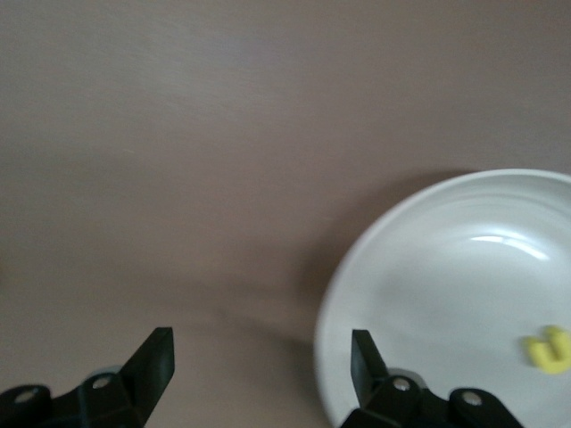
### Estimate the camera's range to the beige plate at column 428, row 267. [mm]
202 millimeters

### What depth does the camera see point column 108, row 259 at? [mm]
216 millimeters

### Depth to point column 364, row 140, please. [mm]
199 millimeters

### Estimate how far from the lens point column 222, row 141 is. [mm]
204 millimeters

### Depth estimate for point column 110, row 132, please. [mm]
207 millimeters

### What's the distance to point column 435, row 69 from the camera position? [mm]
193 millimeters

